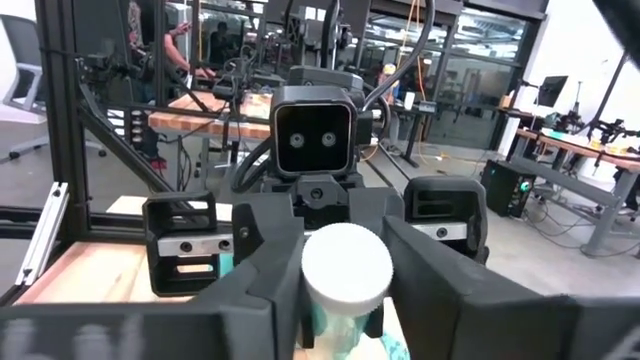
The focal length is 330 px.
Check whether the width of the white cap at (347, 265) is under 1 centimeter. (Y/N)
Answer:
N.
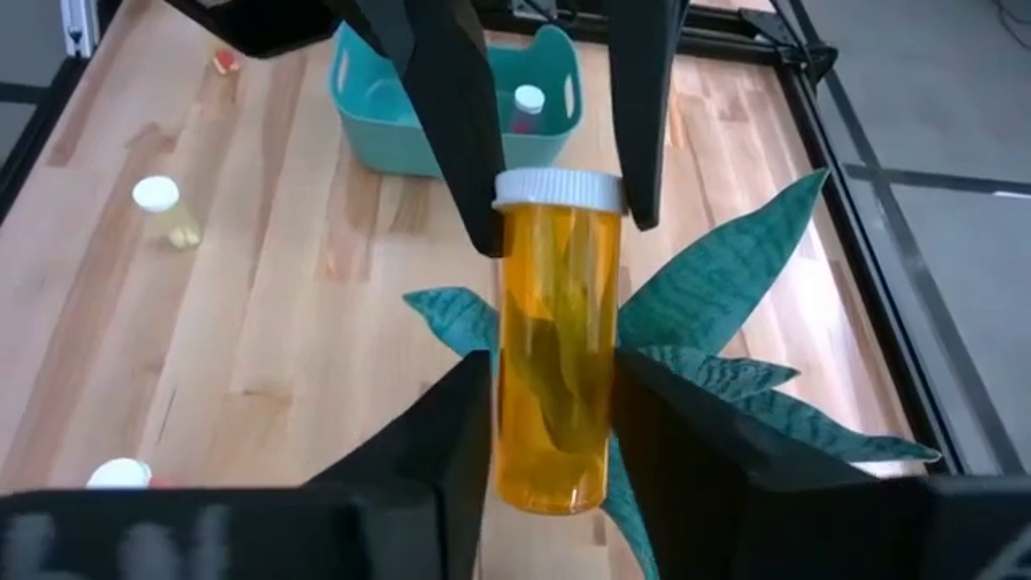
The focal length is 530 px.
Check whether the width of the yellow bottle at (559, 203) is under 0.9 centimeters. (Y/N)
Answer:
N.
